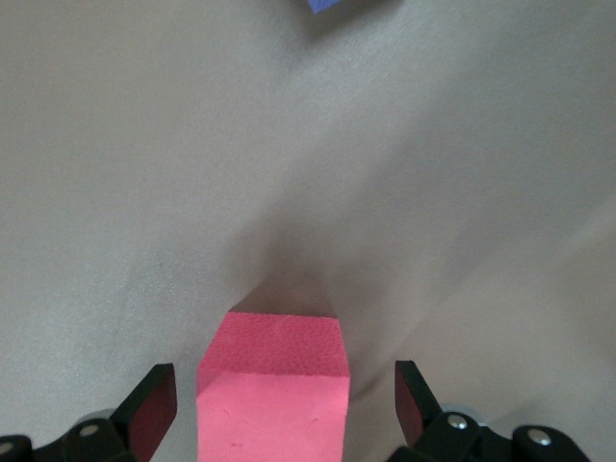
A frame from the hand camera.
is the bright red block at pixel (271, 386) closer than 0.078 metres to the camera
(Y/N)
N

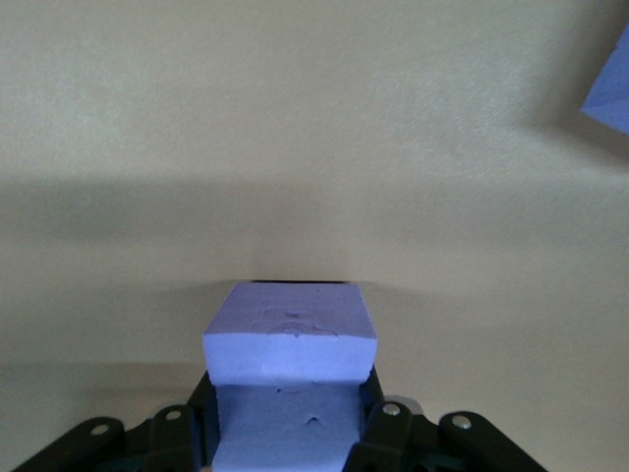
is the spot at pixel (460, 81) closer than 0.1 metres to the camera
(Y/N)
N

